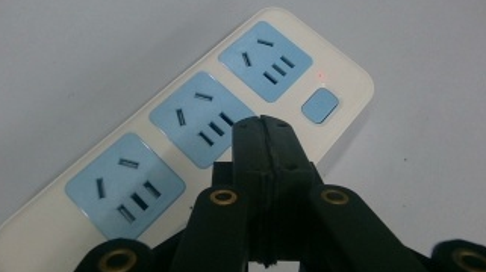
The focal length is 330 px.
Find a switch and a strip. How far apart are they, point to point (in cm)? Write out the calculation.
Switch: at (321, 105), depth ~ 15.0 cm
Strip: at (97, 160), depth ~ 12.9 cm
Difference across the image ~ 9.7 cm
Depth difference = 15.0 - 12.9 = 2.1 cm
Distance = sqrt(difference across the image**2 + depth difference**2) = sqrt(9.7**2 + 2.1**2) = 9.9 cm
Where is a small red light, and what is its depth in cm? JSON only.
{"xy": [321, 85], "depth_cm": 15.4}
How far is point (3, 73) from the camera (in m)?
0.17
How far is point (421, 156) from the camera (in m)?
0.18
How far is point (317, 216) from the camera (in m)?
0.07
